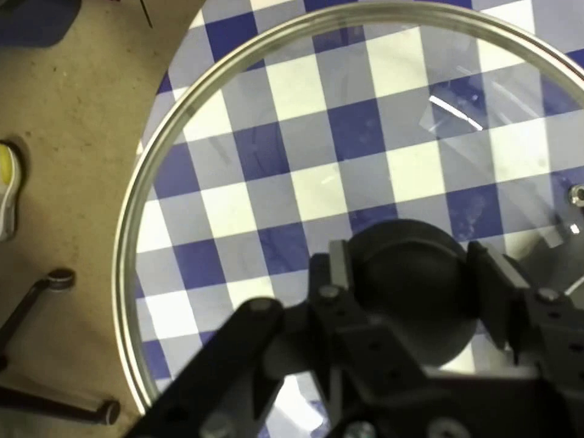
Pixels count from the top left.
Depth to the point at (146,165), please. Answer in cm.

21 centimeters

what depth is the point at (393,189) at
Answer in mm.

366 millimeters

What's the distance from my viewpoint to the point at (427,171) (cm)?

36 centimeters

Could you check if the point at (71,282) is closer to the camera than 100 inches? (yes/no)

yes

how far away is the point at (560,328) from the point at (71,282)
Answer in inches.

61 inches

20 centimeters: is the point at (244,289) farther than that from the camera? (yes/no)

yes

